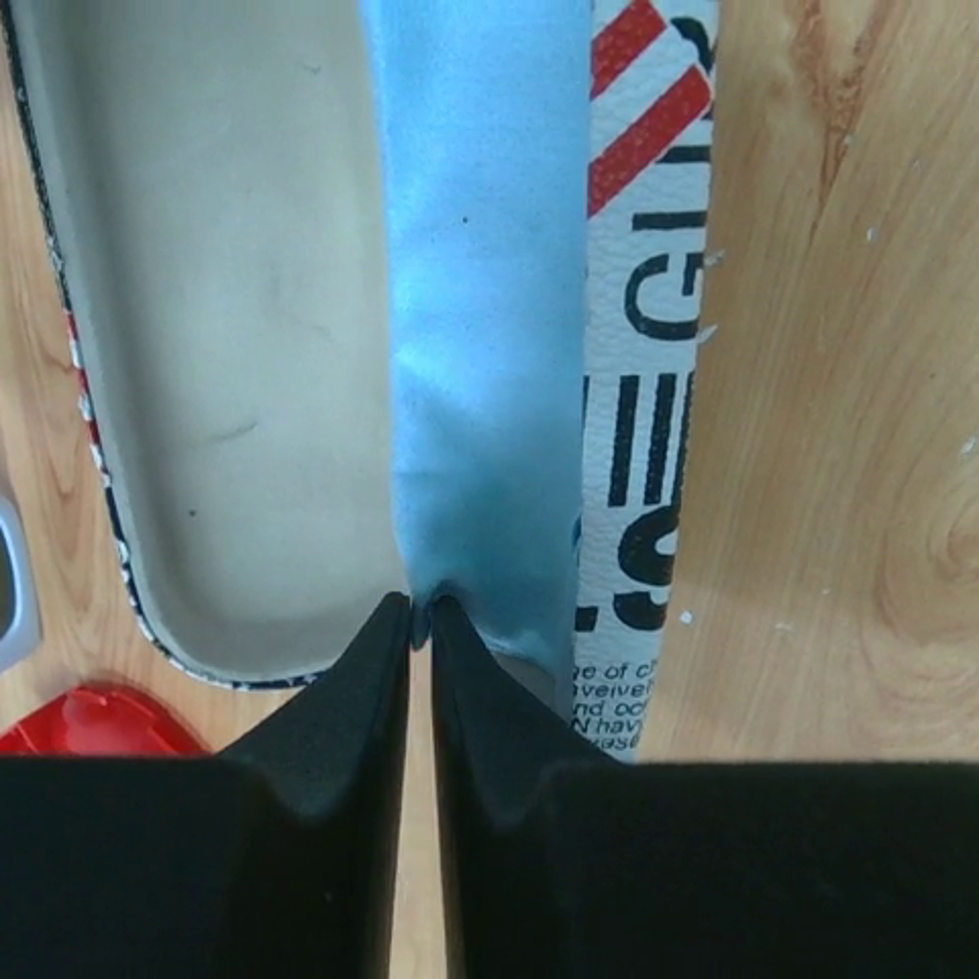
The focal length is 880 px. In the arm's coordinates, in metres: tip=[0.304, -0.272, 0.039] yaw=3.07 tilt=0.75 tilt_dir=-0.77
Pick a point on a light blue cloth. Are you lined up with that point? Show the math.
Light blue cloth: at (478, 62)
Going straight down, the gripper lands at: (493, 553)
Offset right in the picture ≈ 0.006 m
Offset up in the picture ≈ 0.083 m
Picture right, in the arm's axes = (cos(yaw), sin(yaw)) = (cos(3.07), sin(3.07)) = (-0.997, 0.072)
Picture up, in the arm's axes = (-sin(yaw), cos(yaw)) = (-0.072, -0.997)
Move = offset right × picture right + offset up × picture up = 0.006 × (-0.997, 0.072) + 0.083 × (-0.072, -0.997) = (-0.012, -0.082) m
New position = tip + move = (0.304, -0.272) + (-0.012, -0.082) = (0.292, -0.354) m
Length of the move = √((-0.012)² + (-0.082)²) = 0.083 m
Lined up (within 0.02 m)? 0.083 ≥ 0.02, so no
